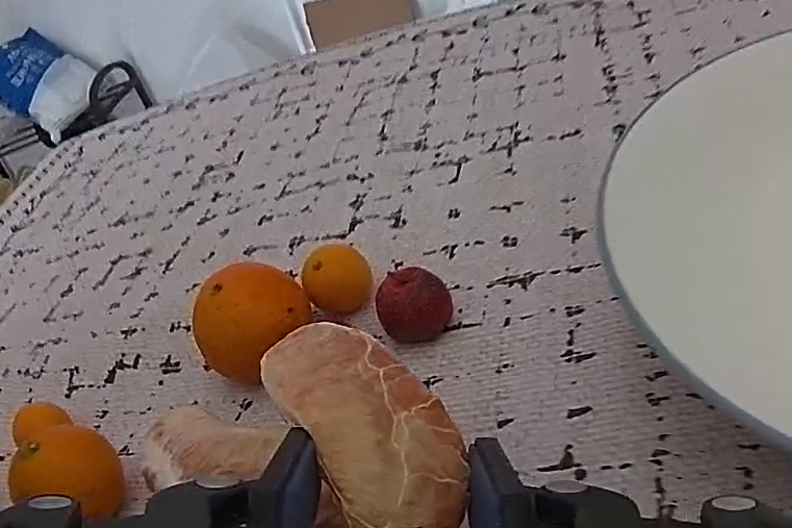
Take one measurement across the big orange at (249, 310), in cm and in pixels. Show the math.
Real size ≈ 4.1 cm
Edges: (206, 364), (281, 271)
Apparent size = √((281 − 206)² + (364 − 271)²) = 119 px
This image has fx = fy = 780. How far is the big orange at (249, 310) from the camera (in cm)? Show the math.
Depth = focal length × real size ÷ apparent size = 780 × 4.1 ÷ 119 = 26.9 cm
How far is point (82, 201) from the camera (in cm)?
46.1
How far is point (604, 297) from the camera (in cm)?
23.4
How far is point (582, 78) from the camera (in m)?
0.352
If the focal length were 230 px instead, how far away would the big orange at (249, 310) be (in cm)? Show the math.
Depth = focal length × real size ÷ apparent size = 230 × 4.1 ÷ 119 = 7.9 cm
